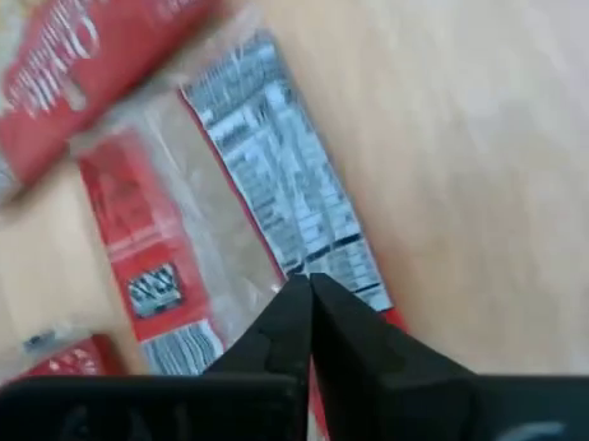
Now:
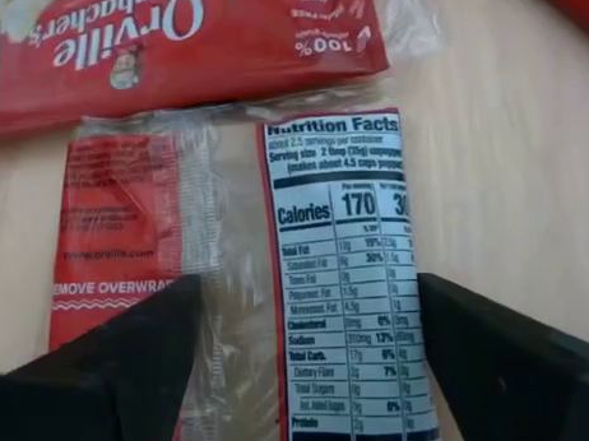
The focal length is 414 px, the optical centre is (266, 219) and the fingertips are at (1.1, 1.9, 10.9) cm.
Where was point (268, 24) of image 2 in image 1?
[135, 10]
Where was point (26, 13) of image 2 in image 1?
out of view
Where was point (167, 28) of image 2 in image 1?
[81, 52]
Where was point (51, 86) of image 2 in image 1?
[38, 132]
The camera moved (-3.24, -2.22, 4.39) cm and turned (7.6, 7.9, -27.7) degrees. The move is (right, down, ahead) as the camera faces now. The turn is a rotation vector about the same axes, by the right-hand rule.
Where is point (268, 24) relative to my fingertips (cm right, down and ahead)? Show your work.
Same point in image 1: (135, 10)
Lens distortion: small
With the camera's turn undone = (135, 10) rotated by (-7.6, -7.9, 27.7) degrees = (181, 19)
Disparity in x = 181 - 268 = -87 px
Pixels from centre = 181 - 266 = -85 px
Depth = (focal length * move right - pixels from centre * move ahead) / disparity = (414 * (-3.24) - (-85) * 4.39) / (-87) = (-1341.36 - (-373.15)) / (-87) = -968.21 / (-87) = 11.1 cm
Right of the camera = (x - centre x) * depth / focal length = (268 - 266) * 11.1 / 414 = 0.1 cm
Down from the camera = (y - centre y) * depth / focal length = (24 - 219) * 11.1 / 414 = -5.2 cm
Offset = (right, down, depth) - fingertips = (0.1, -5.2, 11.1) - (1.1, 1.9, 10.9) = (-1.0, -7.1, 0.2) cm
Between the fingers? no
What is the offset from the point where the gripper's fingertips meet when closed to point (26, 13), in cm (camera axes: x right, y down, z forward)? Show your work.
Same point in image 1: out of view, so can't triangulate
Depth ≈ 13.3 cm
Right of the camera = (x - centre x) * depth / focal length = (26 - 266) * 13.3 / 414 = -7.7 cm
Down from the camera = (y - centre y) * depth / focal length = (13 - 219) * 13.3 / 414 = -6.6 cm
Offset = (right, down, depth) - fingertips = (-7.7, -6.6, 13.3) - (1.1, 1.9, 10.9) = (-8.8, -8.5, 2.4) cm
Between the fingers? no
